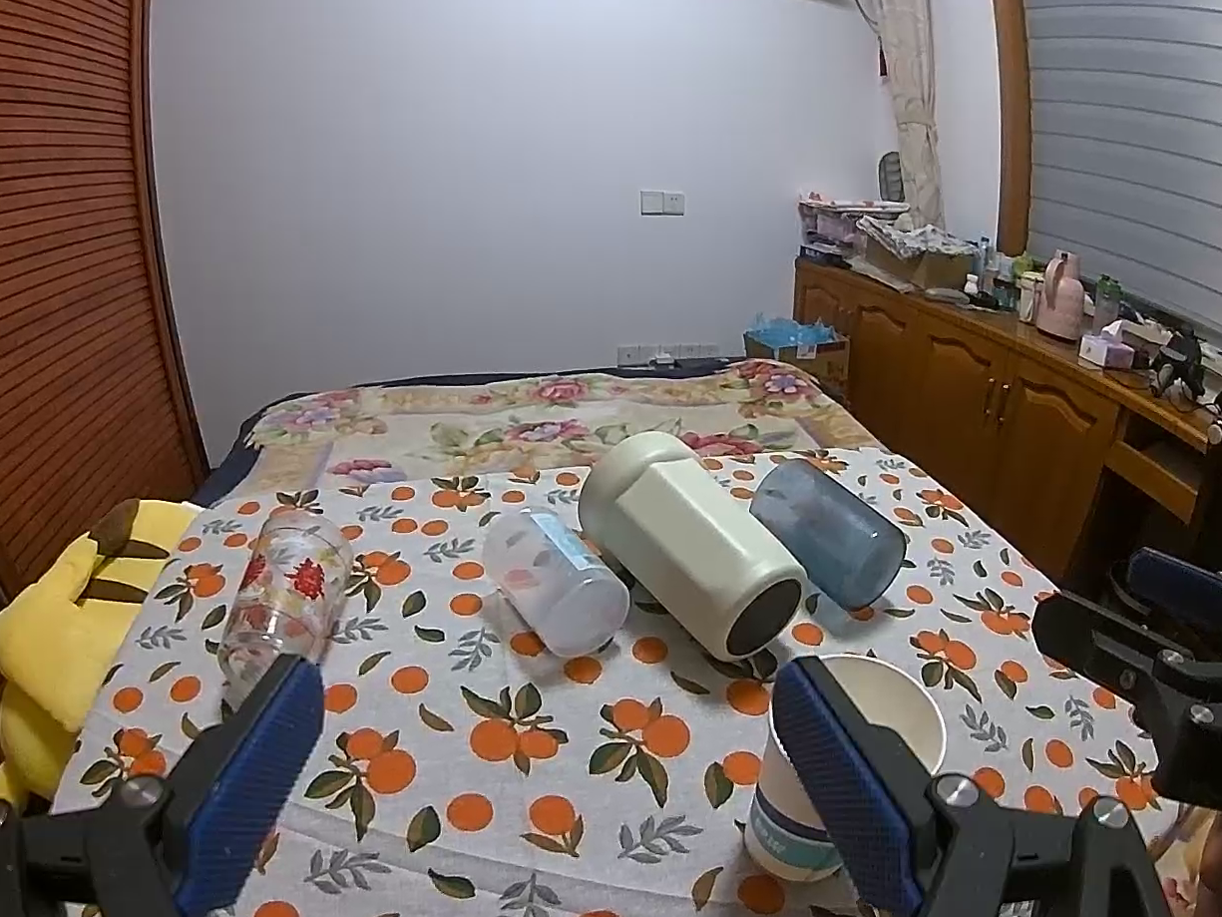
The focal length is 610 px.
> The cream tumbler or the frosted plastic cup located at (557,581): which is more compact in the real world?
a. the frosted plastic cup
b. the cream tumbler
a.
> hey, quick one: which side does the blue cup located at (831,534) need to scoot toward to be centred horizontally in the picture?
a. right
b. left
b.
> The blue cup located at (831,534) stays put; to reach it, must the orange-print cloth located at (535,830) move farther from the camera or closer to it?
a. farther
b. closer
a.
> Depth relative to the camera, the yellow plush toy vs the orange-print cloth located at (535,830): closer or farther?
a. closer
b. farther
b.
